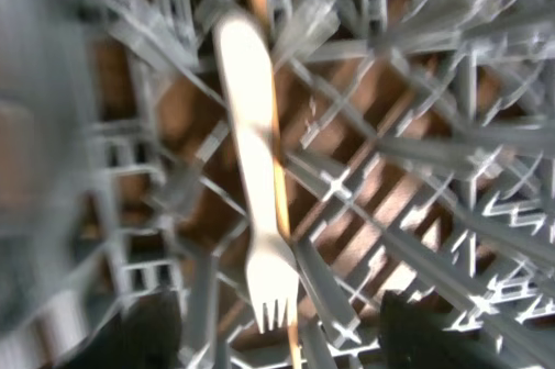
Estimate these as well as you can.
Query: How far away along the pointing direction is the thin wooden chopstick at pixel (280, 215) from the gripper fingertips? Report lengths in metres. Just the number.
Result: 0.085
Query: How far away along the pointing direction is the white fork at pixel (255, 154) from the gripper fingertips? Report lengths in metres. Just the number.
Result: 0.088
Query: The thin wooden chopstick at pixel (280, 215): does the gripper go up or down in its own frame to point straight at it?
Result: down
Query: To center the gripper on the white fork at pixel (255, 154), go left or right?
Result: left
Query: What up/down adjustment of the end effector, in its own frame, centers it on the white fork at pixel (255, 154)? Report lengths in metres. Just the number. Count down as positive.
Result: -0.009
